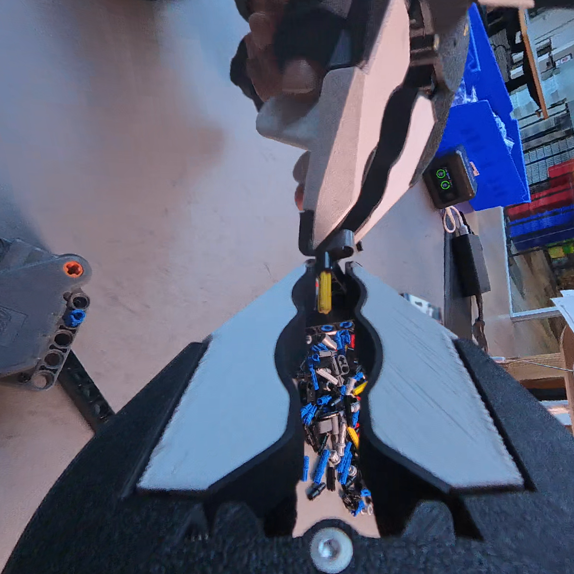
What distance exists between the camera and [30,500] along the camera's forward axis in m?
0.152

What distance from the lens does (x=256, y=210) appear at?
27.7cm

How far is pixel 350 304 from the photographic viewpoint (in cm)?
12.6

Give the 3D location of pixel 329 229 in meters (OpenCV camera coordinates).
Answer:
(0.017, -0.021, 0.140)

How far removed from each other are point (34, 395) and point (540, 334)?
18.065 feet

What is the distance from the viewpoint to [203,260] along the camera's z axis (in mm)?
234

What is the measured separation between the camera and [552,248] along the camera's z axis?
14.576 ft

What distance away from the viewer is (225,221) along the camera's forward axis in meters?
0.254

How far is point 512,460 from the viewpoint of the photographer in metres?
0.062

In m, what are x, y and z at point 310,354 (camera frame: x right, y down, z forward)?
(0.019, 0.050, 0.277)

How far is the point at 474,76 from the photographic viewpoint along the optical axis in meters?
0.684

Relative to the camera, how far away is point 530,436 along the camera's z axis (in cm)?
6.5

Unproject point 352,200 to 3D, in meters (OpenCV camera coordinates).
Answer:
(0.025, -0.031, 0.140)

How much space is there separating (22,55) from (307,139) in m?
0.136

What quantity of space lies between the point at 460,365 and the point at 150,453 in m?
0.067

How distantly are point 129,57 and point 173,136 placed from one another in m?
0.043

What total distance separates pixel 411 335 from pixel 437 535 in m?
0.049
